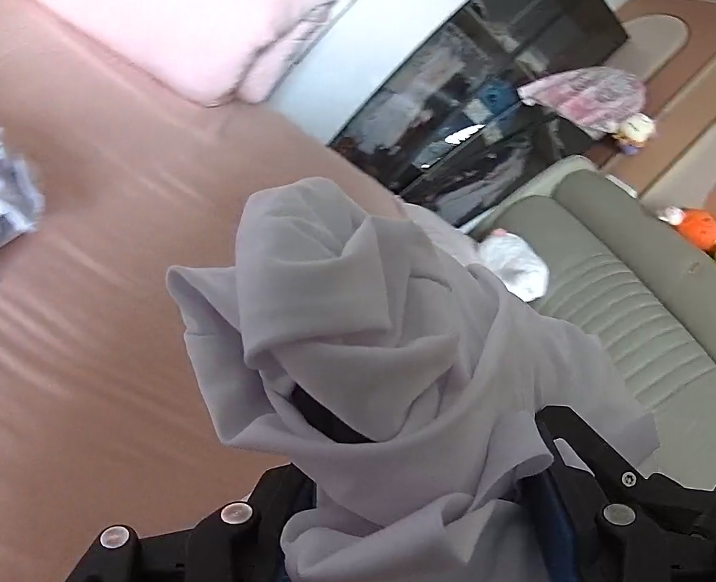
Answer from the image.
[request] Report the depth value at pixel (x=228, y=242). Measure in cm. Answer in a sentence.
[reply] From the lens, pixel (x=228, y=242) is about 56.2cm away.
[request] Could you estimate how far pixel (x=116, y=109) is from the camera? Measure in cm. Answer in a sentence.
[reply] From the viewpoint of this photo, pixel (x=116, y=109) is 58.6cm away.
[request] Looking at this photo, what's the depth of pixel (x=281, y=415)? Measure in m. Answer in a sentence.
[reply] The distance from the camera to pixel (x=281, y=415) is 0.084m.
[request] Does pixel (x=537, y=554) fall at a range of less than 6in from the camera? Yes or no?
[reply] Yes
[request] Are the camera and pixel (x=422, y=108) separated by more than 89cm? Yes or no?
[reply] Yes
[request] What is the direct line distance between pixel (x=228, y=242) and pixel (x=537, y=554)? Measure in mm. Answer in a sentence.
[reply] The vector from pixel (x=228, y=242) to pixel (x=537, y=554) has a length of 542mm.
